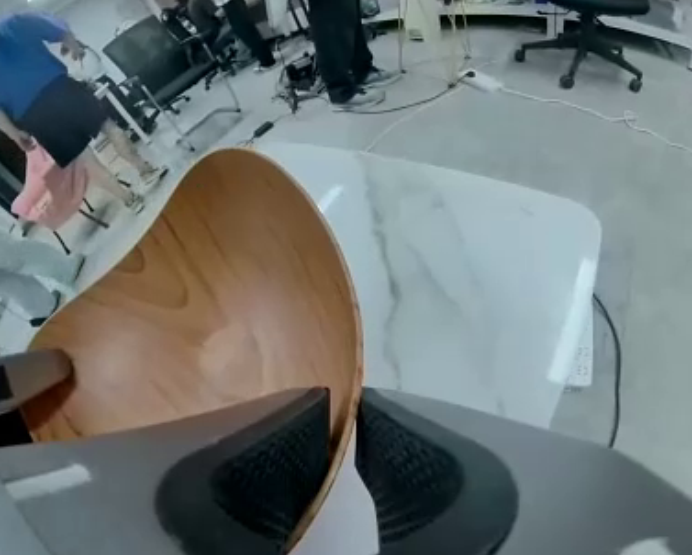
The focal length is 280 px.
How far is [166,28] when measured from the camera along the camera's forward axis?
1334 mm

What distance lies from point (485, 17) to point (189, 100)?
3229 millimetres

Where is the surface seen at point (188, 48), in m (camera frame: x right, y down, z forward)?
(-1.160, -1.639, 1.467)

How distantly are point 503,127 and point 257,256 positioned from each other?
111.6 cm

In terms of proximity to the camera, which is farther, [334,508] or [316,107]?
[316,107]

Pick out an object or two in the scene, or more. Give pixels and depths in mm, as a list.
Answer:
- bowl (188, 307): 196 mm

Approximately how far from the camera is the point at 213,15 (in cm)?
214.4

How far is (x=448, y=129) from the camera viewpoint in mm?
971

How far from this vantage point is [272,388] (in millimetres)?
175

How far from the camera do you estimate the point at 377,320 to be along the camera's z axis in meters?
0.23

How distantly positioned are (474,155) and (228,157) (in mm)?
943

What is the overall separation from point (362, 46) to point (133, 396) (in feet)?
5.24

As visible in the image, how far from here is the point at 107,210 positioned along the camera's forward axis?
1768mm

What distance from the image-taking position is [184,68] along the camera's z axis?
152.9cm

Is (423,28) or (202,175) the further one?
(423,28)

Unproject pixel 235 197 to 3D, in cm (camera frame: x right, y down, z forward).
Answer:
(-7.8, -5.5, 18.2)

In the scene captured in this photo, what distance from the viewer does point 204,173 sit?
0.18 meters

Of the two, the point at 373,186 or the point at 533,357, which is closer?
the point at 533,357
